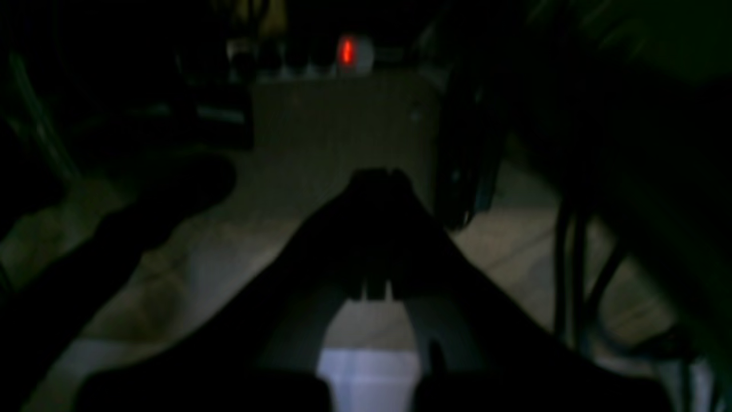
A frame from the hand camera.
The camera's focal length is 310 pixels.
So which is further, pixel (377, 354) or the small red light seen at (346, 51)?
The more distant is pixel (377, 354).
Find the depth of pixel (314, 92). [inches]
Around 24.4in.
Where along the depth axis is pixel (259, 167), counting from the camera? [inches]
The camera is 28.1in from pixel (259, 167).
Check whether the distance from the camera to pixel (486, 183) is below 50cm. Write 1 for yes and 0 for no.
0
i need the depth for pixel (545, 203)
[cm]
Looks like 75.9cm.
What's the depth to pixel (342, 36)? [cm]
Looks like 48.2cm.
